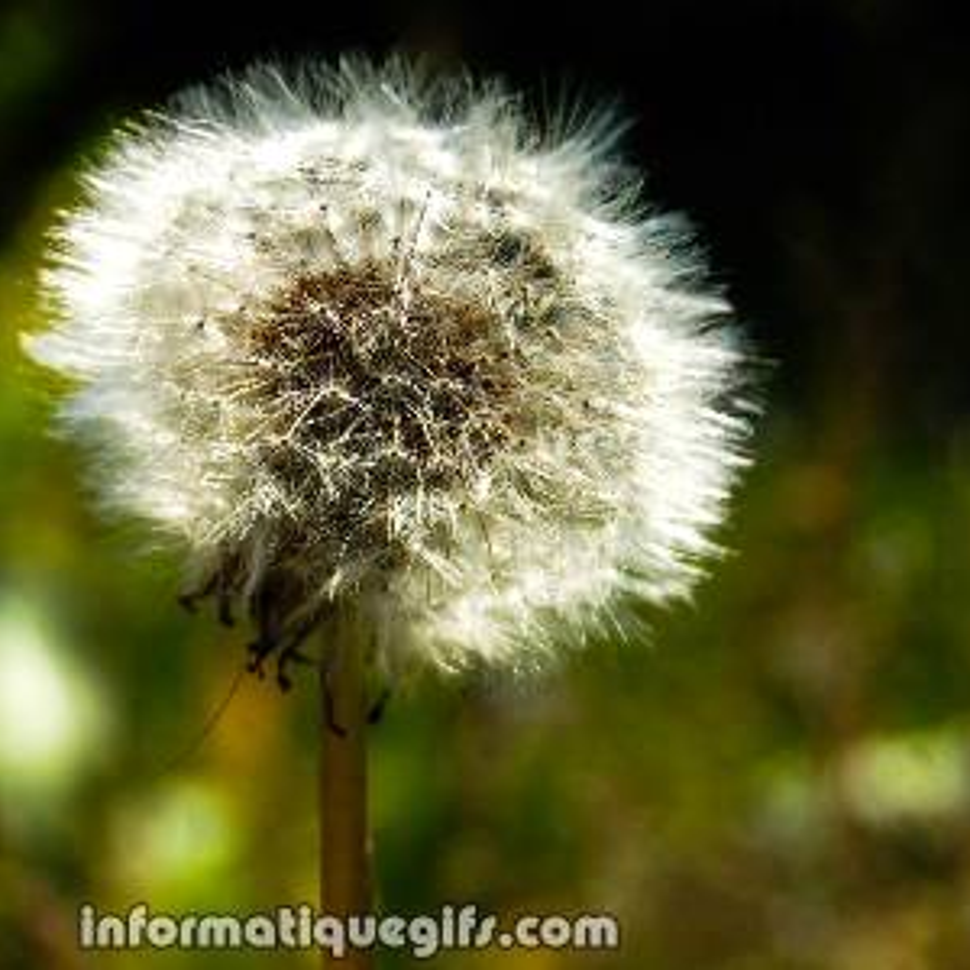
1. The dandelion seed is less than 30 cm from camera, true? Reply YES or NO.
YES.
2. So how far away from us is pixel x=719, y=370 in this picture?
21.4 cm.
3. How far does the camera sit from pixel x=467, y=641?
20.5 cm.
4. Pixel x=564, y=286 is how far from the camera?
20.9 cm.
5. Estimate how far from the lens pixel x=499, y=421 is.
20.6 cm.
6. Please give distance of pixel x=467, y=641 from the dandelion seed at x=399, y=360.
1.8 cm.
